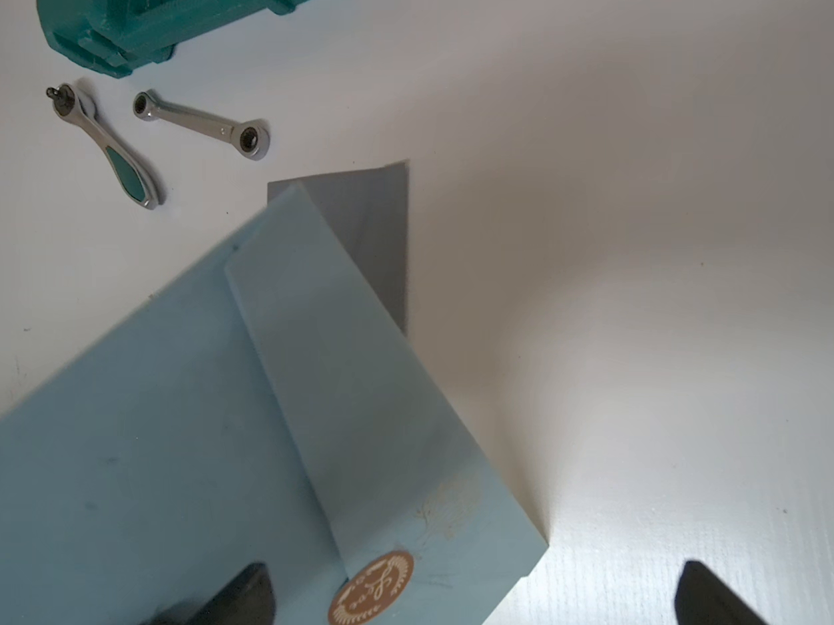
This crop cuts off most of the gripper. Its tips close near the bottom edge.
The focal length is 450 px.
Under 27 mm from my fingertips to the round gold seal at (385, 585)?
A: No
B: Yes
A
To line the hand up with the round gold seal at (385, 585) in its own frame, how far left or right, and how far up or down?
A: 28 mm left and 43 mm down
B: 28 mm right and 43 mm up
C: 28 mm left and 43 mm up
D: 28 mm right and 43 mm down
A
